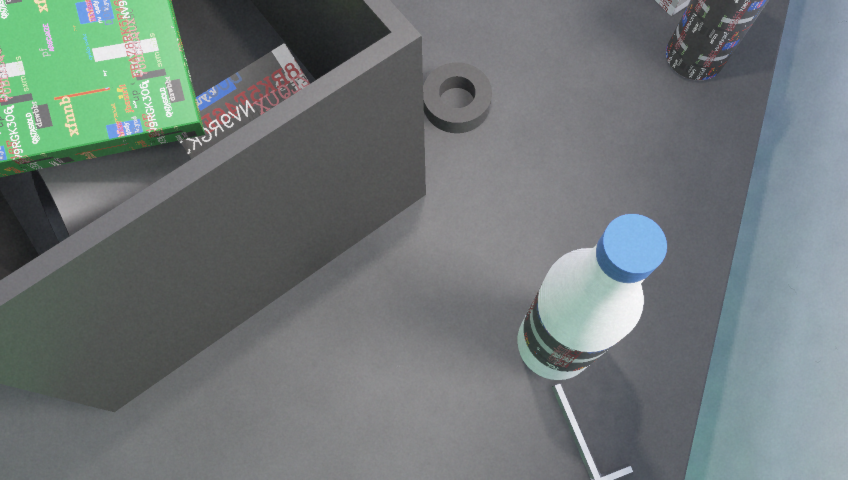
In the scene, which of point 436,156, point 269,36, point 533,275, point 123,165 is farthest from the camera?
point 269,36

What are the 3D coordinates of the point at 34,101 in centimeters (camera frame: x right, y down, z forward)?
(-22.2, -7.9, 39.7)

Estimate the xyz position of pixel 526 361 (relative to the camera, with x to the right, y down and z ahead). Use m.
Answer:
(0.079, 0.094, 0.537)

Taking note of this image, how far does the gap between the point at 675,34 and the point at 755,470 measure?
0.378 m

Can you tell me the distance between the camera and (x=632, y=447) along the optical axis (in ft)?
1.710

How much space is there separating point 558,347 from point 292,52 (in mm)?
374

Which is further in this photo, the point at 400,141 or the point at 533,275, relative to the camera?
the point at 533,275

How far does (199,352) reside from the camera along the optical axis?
0.549 meters

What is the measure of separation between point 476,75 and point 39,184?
1.158ft

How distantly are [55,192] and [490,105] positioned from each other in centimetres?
35.5

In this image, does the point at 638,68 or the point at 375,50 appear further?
the point at 638,68

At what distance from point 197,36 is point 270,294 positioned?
268mm

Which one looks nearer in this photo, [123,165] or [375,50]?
[375,50]

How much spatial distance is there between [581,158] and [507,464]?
0.263 meters

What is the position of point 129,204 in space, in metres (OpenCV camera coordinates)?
(-0.150, -0.018, 0.354)

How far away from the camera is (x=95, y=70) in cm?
40.5

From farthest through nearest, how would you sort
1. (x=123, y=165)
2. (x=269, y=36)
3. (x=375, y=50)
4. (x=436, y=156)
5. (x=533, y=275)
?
(x=269, y=36)
(x=436, y=156)
(x=533, y=275)
(x=123, y=165)
(x=375, y=50)

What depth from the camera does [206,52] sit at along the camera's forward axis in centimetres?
64.2

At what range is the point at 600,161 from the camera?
602 millimetres

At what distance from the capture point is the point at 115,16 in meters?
0.410

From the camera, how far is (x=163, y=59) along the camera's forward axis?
41.3 cm

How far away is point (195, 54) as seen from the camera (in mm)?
641

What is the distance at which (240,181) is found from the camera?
0.387 metres
